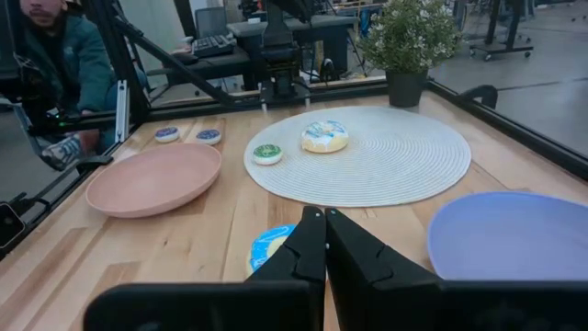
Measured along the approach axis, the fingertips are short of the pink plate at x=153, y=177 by 34.9 cm.
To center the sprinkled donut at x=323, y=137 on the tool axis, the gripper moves 4.1 cm to the right and 7.3 cm down.
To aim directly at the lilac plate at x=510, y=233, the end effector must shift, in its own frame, down.
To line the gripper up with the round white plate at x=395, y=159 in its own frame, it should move 14.8 cm to the right and 9.4 cm down.
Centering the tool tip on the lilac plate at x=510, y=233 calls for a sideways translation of 21.0 cm to the right.
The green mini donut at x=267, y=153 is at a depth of 49.8 cm.
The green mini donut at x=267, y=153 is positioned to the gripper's left.
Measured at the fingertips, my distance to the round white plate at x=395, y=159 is 38.4 cm.
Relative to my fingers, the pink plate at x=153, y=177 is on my left.
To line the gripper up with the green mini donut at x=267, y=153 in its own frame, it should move 5.4 cm to the left and 9.6 cm down.
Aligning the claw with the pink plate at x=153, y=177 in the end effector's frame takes 23.7 cm to the left and 12.8 cm down.
